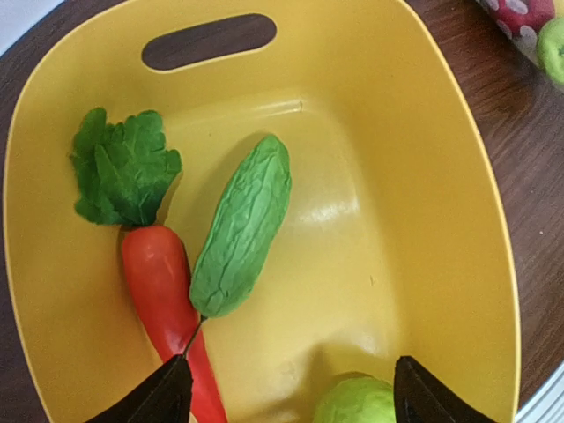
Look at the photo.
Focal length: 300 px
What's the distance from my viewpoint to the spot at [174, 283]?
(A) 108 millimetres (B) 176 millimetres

(B)

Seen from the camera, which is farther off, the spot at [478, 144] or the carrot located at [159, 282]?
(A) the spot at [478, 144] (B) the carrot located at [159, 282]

(B)

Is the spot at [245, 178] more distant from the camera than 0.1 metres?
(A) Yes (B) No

(A)

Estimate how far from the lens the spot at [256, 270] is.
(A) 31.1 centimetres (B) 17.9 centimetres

(B)

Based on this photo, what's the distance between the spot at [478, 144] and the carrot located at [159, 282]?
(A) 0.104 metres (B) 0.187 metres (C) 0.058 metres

(B)

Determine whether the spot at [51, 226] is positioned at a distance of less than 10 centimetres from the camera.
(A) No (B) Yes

(A)

